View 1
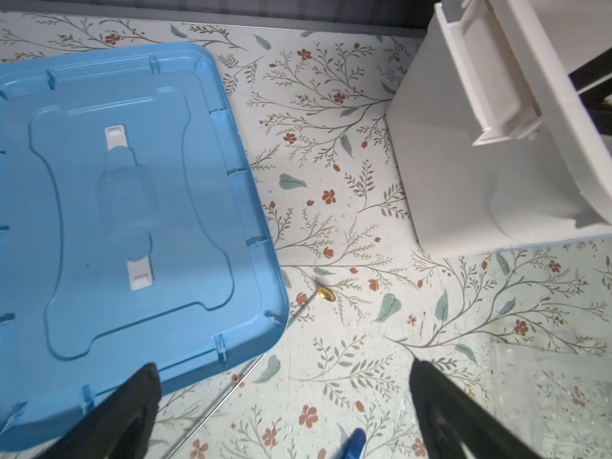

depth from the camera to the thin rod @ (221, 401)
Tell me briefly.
Close to 21.2 cm.
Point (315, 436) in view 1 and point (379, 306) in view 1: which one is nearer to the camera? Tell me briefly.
That's point (315, 436) in view 1.
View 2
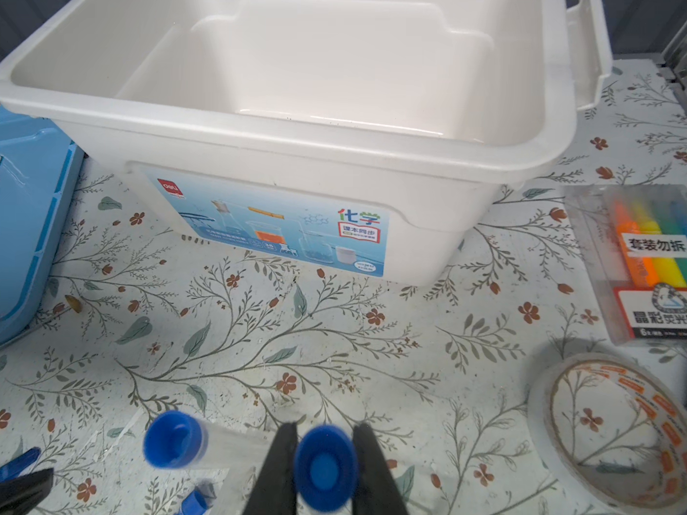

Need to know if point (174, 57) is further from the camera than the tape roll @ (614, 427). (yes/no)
yes
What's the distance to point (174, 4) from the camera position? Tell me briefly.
Estimated at 30.1 cm.
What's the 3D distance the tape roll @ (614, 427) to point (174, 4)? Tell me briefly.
It's about 49.0 cm.
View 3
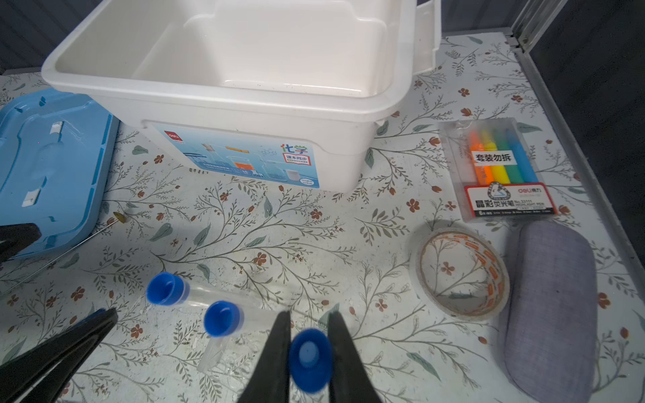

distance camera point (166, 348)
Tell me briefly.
Its depth is about 25.8 cm.
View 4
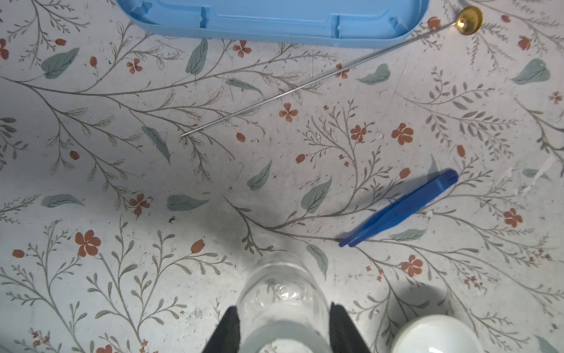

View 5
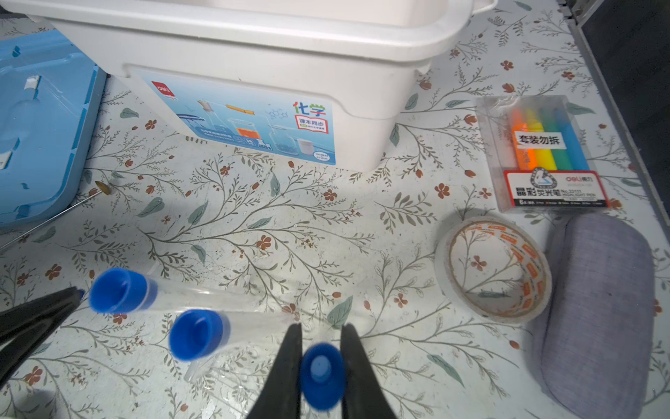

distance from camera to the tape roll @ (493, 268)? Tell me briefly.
About 23.4 cm from the camera.
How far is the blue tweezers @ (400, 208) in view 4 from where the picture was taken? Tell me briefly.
Close to 17.4 cm.
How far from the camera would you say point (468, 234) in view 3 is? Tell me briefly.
25.0 cm from the camera.
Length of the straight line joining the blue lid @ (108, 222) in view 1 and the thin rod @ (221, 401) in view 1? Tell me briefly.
~18.3 cm
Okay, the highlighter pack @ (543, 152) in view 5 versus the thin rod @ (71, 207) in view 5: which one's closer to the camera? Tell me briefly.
The highlighter pack, by the look of it.
